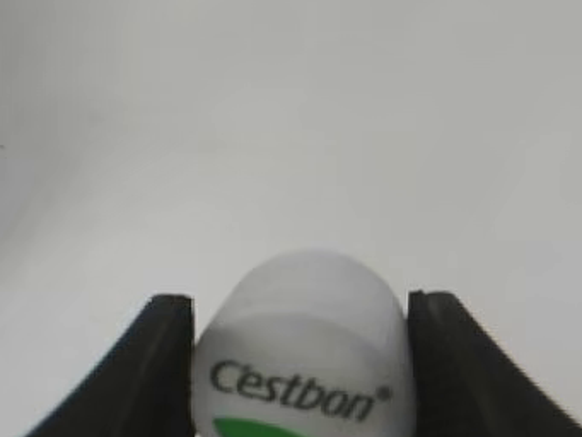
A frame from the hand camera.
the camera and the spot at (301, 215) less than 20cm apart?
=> No
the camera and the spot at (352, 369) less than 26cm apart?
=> Yes
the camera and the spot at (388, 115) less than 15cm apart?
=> No
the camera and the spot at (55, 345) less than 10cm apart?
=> No
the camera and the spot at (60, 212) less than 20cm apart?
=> No
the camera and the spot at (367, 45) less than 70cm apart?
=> Yes
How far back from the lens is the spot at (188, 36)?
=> About 33.9cm
